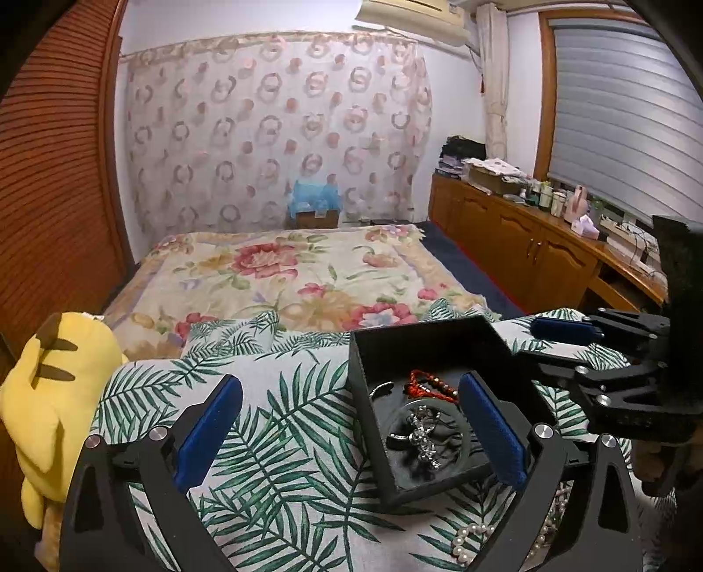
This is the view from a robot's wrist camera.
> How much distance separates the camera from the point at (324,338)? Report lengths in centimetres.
66.7 centimetres.
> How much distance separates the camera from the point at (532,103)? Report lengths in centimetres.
123.7 centimetres.
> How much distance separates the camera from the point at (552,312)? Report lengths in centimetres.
33.6 centimetres.
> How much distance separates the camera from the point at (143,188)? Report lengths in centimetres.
143.2 centimetres.
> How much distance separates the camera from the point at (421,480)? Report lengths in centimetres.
15.7 centimetres.
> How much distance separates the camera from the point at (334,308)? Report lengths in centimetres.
78.5 centimetres.
